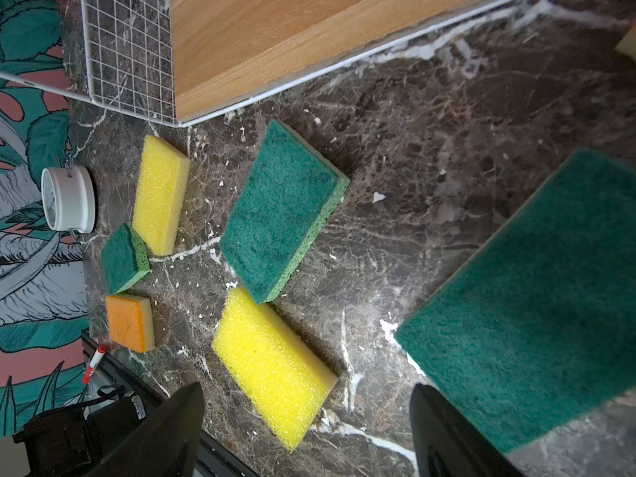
Please identify which of the yellow sponge near x=272, y=362 and the dark green sponge near x=552, y=297 is nearest the camera.
Answer: The dark green sponge.
Determine whether the spot at pixel x=120, y=396 is located at a distance greater than 800mm from the camera.
Answer: No.
Which of the spot at pixel x=233, y=291 and the spot at pixel x=400, y=234 is at the front, depth-wise?
Answer: The spot at pixel x=400, y=234.
What's the distance from my viewpoint to the spot at pixel x=150, y=190?
Answer: Approximately 304mm.
How far is the dark green sponge near x=552, y=297 from the yellow sponge near x=272, y=362?
Answer: Approximately 177mm.
How far is the spot at pixel x=150, y=190 from the spot at pixel x=233, y=291?
Answer: Approximately 169mm.
